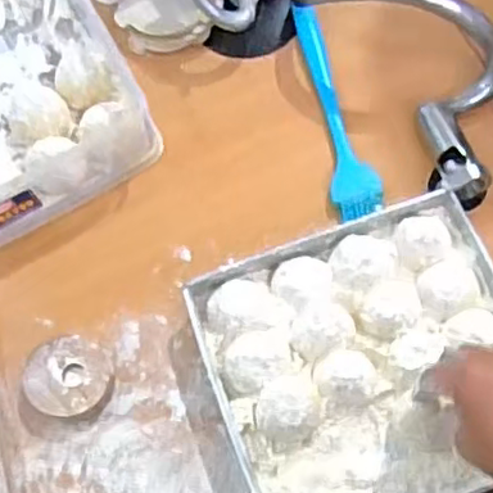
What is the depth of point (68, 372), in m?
0.594
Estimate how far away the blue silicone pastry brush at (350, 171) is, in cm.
67.7
